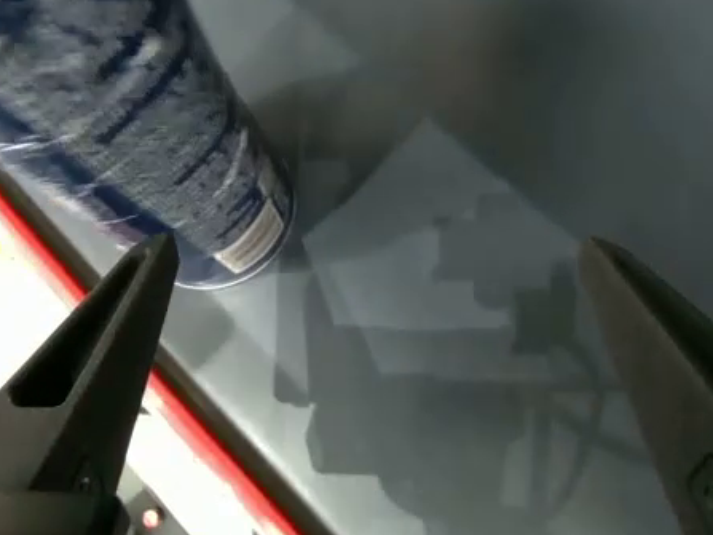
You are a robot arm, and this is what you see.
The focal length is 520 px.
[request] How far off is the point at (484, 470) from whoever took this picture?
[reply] Around 7.8 inches
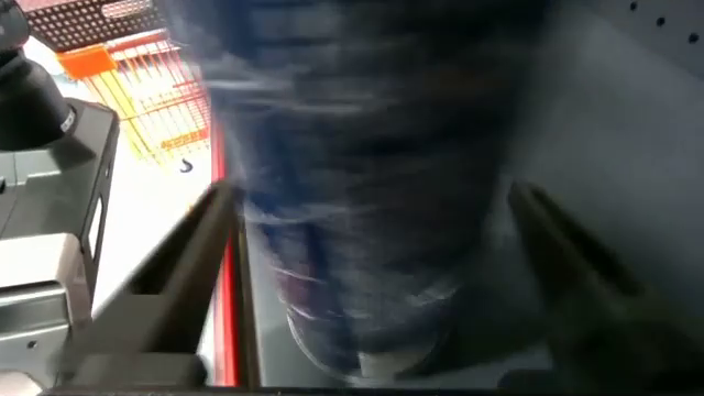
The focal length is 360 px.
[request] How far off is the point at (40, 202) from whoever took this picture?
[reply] Around 13.4 inches
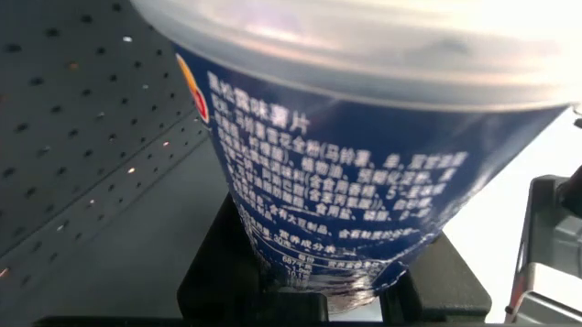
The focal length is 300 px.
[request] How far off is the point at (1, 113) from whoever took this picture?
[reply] Around 7.6 inches
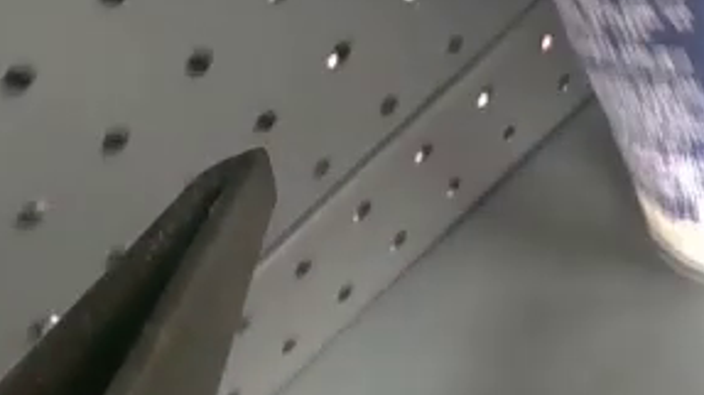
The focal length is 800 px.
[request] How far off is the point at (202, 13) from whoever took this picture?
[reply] Around 7.3 inches
